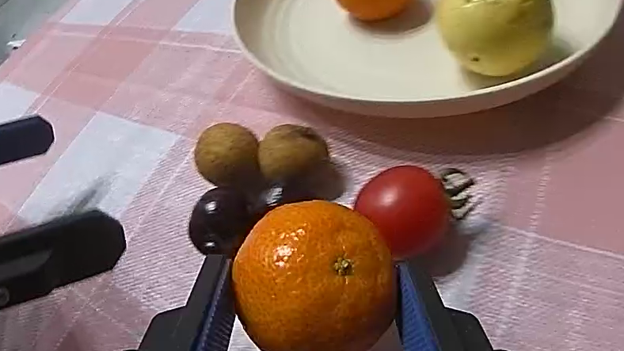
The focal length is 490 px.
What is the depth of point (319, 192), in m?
0.187
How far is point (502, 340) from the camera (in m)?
0.133
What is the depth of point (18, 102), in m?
0.302
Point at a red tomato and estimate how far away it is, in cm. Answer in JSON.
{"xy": [404, 211], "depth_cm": 14.4}
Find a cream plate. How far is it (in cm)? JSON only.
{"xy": [291, 35], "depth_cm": 24.9}
